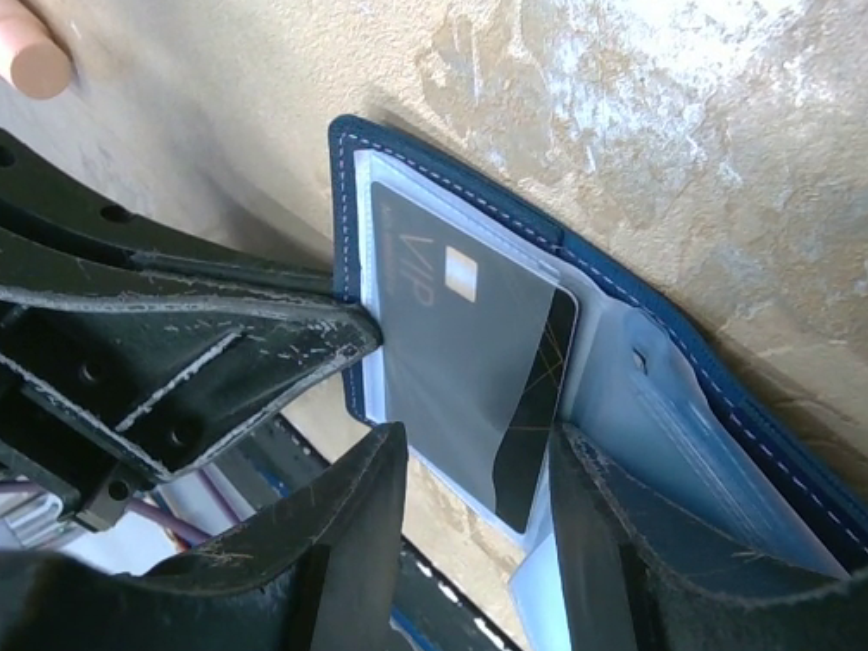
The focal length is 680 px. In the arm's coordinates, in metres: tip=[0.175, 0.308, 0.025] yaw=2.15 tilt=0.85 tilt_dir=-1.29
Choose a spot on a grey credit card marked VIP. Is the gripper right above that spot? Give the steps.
Grey credit card marked VIP: at (477, 328)
Where the gripper would land: (510, 414)
Error right in the image ≈ -0.009 m
Error up in the image ≈ 0.020 m
Image right, in the arm's axes = (cos(yaw), sin(yaw)) = (cos(2.15), sin(2.15)) = (-0.547, 0.837)
Image up, in the arm's axes = (-sin(yaw), cos(yaw)) = (-0.837, -0.547)
Move = error right · image right + error up · image up = -0.009 · (-0.547, 0.837) + 0.020 · (-0.837, -0.547) = (-0.012, -0.018) m
Goal = tip + move = (0.175, 0.308) + (-0.012, -0.018) = (0.163, 0.290) m
Length of the move = √((-0.012)² + (-0.018)²) = 0.022 m
Lined up (within 0.02 m)? 0.022 ≥ 0.02, so no
